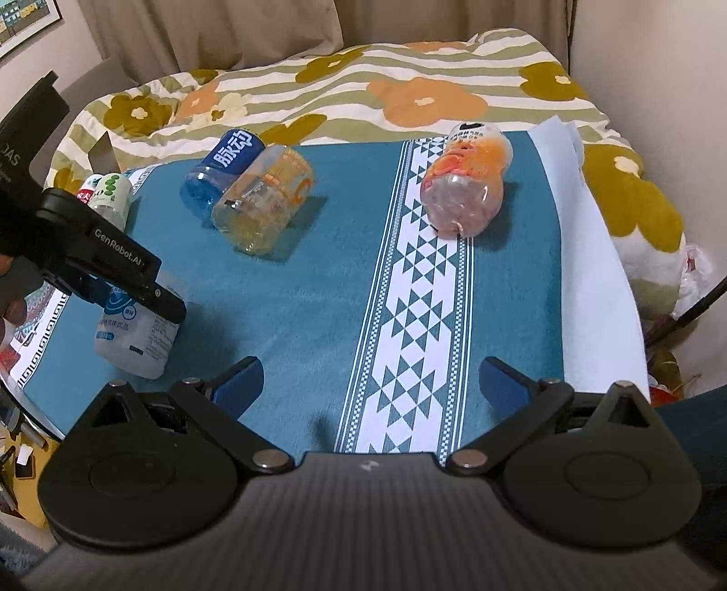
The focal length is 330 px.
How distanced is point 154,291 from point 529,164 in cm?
32.6

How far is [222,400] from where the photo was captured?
0.095m

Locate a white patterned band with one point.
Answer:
(418, 290)

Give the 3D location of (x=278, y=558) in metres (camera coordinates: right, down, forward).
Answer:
(-0.012, 0.038, 0.033)

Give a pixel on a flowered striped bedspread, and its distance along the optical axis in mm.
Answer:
(364, 90), 728 mm

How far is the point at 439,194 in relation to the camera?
0.731 feet

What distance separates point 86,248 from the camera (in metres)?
0.126

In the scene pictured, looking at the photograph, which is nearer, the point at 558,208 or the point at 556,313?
the point at 556,313

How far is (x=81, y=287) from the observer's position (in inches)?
7.09

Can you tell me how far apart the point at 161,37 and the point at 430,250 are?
1798 millimetres

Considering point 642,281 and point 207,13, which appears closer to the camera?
point 642,281

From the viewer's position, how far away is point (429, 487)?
49mm

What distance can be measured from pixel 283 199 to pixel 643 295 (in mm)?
421

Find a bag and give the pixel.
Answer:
(694, 272)

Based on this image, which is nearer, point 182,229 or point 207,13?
point 182,229

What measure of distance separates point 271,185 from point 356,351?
0.141 metres

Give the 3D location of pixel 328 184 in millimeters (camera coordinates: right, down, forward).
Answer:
(-38, -90, 316)

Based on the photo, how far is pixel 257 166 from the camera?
0.255 meters

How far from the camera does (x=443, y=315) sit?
21.4 cm

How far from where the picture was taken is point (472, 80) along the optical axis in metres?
0.768
